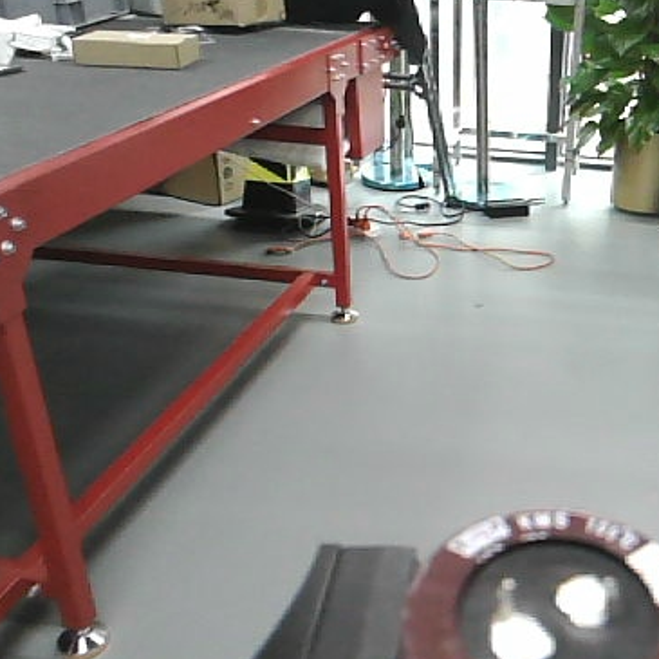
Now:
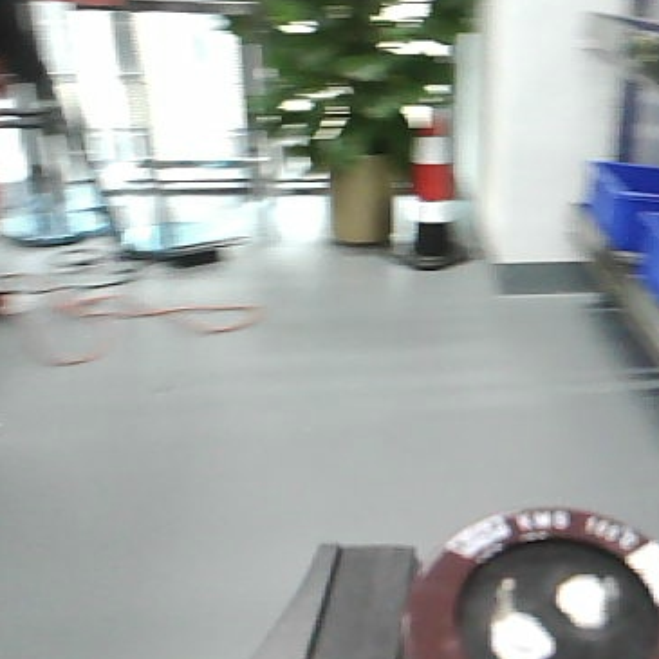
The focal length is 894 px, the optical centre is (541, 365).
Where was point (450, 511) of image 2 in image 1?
[481, 441]
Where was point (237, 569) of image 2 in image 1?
[296, 484]
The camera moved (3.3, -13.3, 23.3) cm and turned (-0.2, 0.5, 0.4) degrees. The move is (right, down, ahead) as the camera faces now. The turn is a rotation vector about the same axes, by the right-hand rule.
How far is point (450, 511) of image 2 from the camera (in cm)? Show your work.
Match in image 1: (481, 441)
Lens distortion: small
With the camera's turn undone = (481, 441) rotated by (0.2, -0.5, -0.4) degrees = (474, 438)
Disparity in y = 438 - 511 = -73 px
Pixels from centre = 438 - 365 = 73 px
Depth = (focal length · move down - pixels from centre · move ahead) / disparity = (894 · (-13.3) - 73 · 23.3) / (-73) = (-11890.2 - 1700.9) / (-73) = -13591.1 / (-73) = 186.2 cm
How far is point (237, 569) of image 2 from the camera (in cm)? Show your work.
Match in image 1: (296, 484)
Lens distortion: small
With the camera's turn undone = (296, 484) rotated by (0.2, -0.5, -0.4) degrees = (289, 483)
Disparity in y = 483 - 569 = -86 px
Pixels from centre = 483 - 365 = 118 px
Depth = (focal length · move down - pixels from centre · move ahead) / disparity = (894 · (-13.3) - 118 · 23.3) / (-86) = (-11890.2 - 2749.4) / (-86) = -14639.6 / (-86) = 170.2 cm
